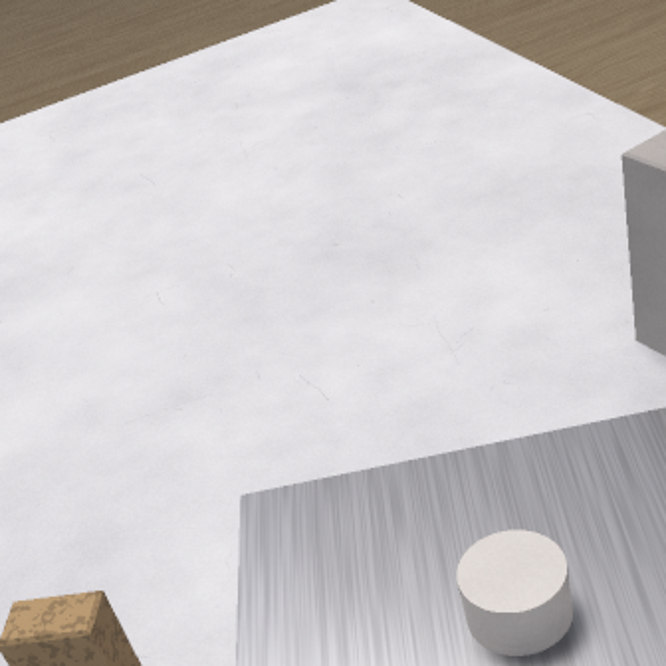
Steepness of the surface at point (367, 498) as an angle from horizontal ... 0°
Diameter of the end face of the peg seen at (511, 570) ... 25 mm
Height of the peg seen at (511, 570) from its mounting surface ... 14 mm
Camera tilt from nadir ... 56°
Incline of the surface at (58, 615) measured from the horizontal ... 0°
